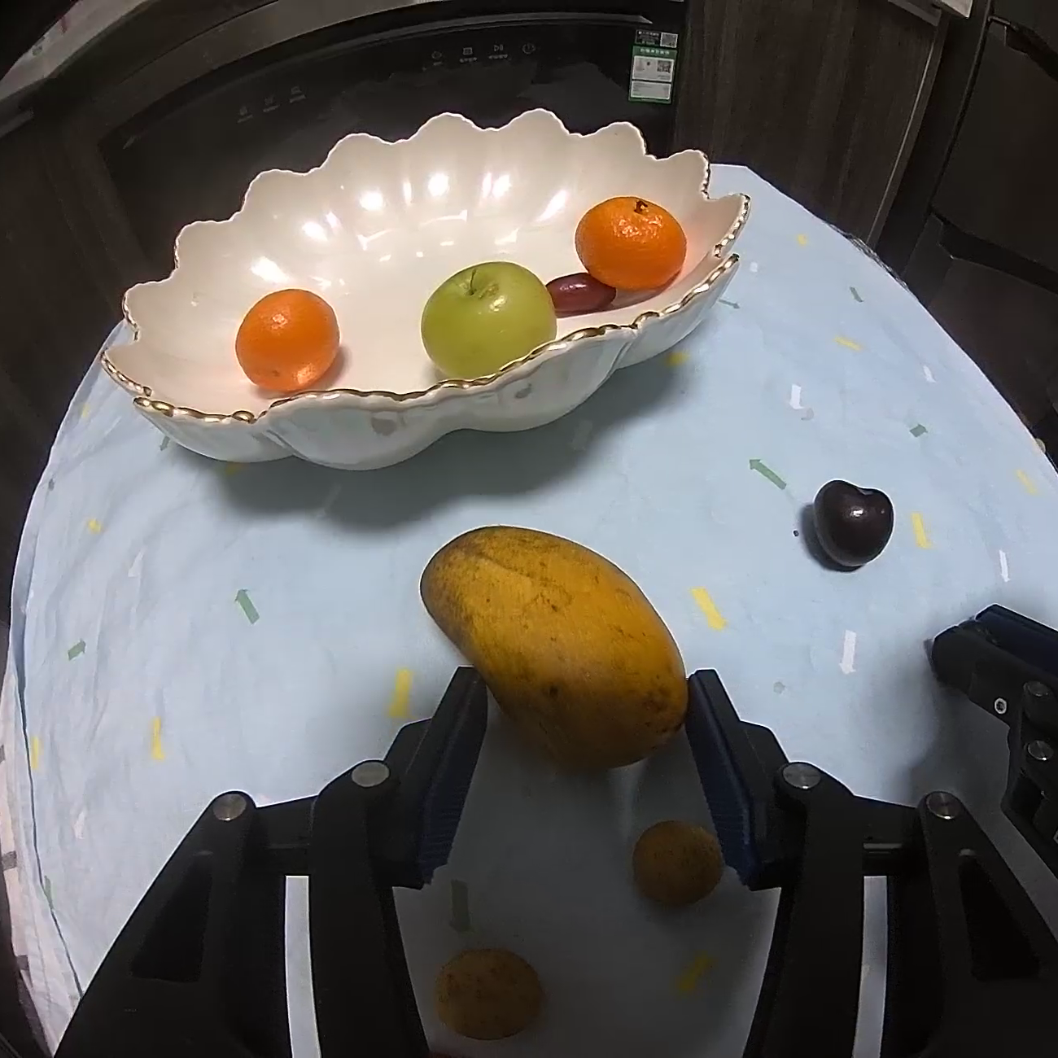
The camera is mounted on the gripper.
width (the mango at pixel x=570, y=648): 0.042 meters
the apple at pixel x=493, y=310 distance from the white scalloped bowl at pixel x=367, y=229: 0.176 meters
